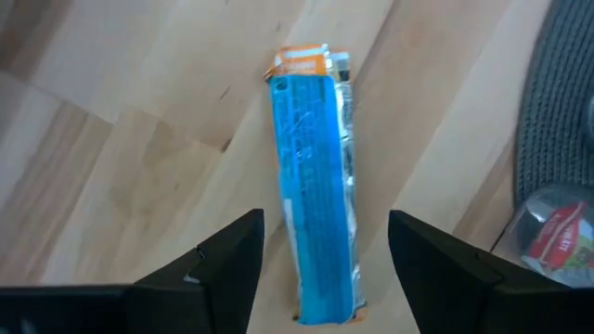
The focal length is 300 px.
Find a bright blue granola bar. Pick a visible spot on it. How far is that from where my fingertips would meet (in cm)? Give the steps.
Where the fingertips would meet: pixel (327, 222), depth ≈ 11.0 cm
Bright blue granola bar: pixel (316, 200), depth ≈ 12.5 cm
Ahead = object depth - fingertip depth = 12.5 - 11.0 = 1.5 cm
Right of the fingertips ≈ -0.3 cm
Down from the fingertips ≈ -0.6 cm
Distance = √(ahead² + right² + down²) = √(1.5² + (-0.3)² + (-0.6)²) = 1.6 cm
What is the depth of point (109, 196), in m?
0.124
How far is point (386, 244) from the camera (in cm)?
16.0
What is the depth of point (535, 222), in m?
0.165
